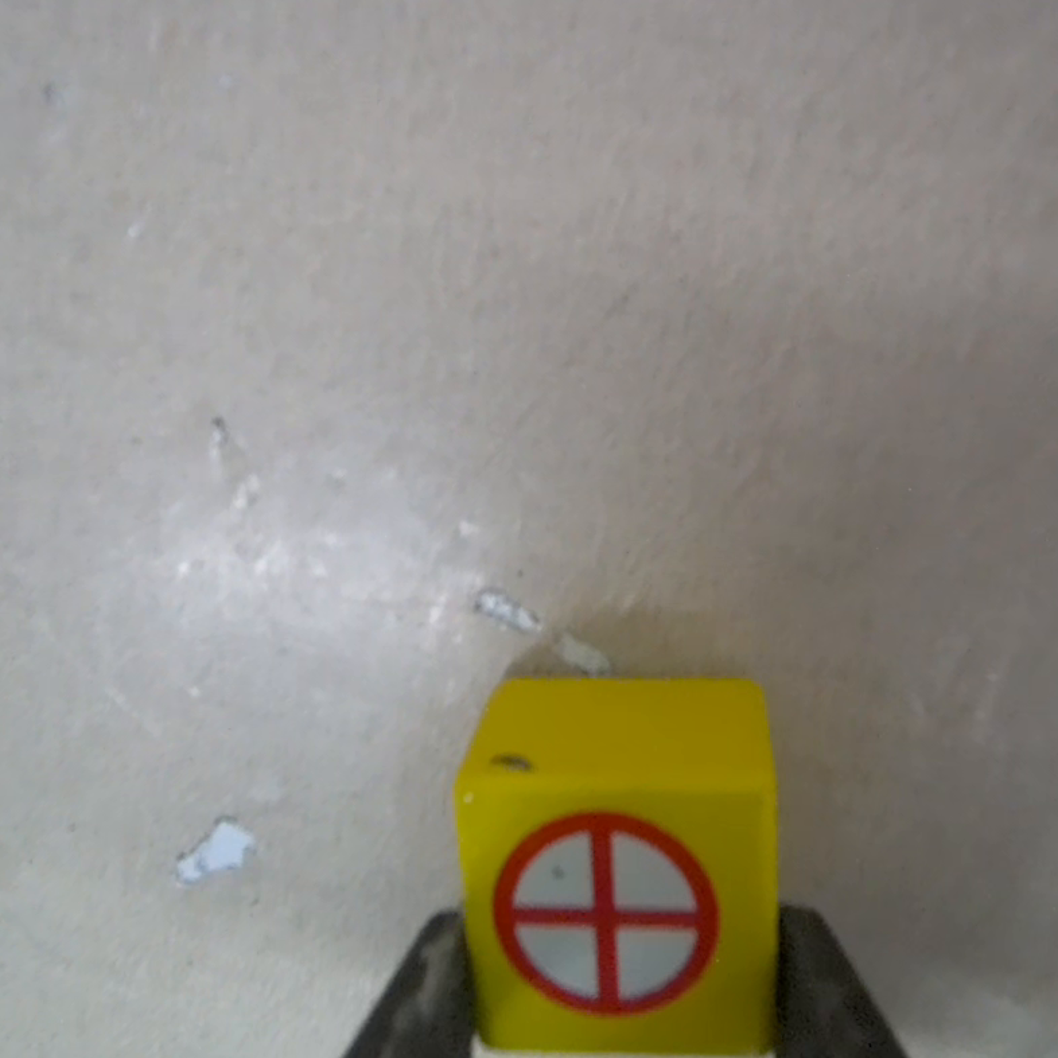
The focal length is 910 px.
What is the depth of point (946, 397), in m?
0.090
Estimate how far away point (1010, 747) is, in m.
0.098
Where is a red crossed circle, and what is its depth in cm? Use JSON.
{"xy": [601, 827], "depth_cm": 8.3}
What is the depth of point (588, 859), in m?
0.084
